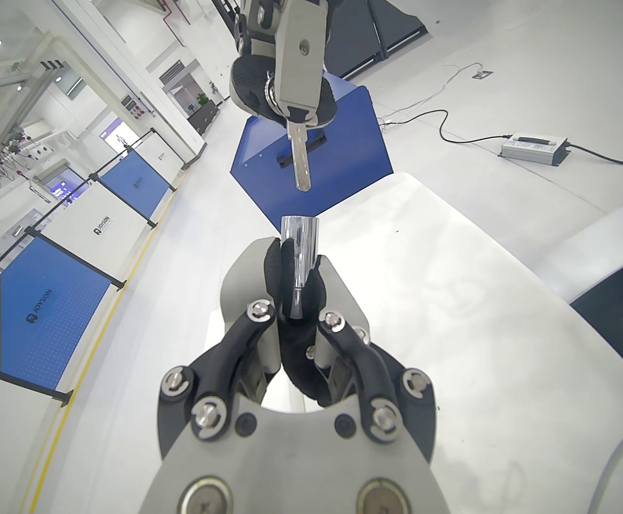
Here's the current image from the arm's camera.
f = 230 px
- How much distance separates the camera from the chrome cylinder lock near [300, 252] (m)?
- Approximately 0.12 meters
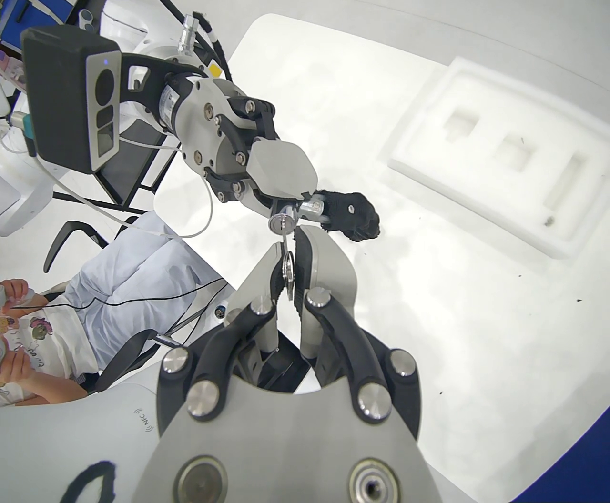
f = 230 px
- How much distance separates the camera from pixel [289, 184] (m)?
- Approximately 0.15 meters
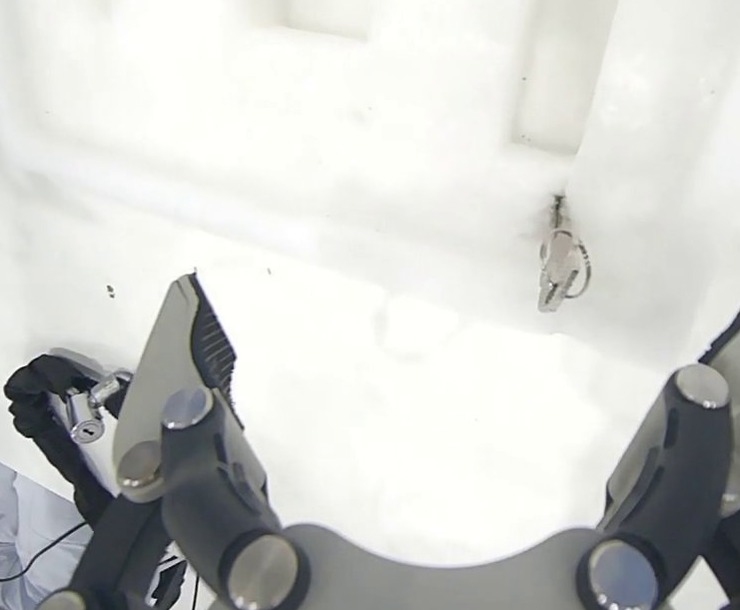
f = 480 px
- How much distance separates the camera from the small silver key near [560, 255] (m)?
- Approximately 0.14 meters
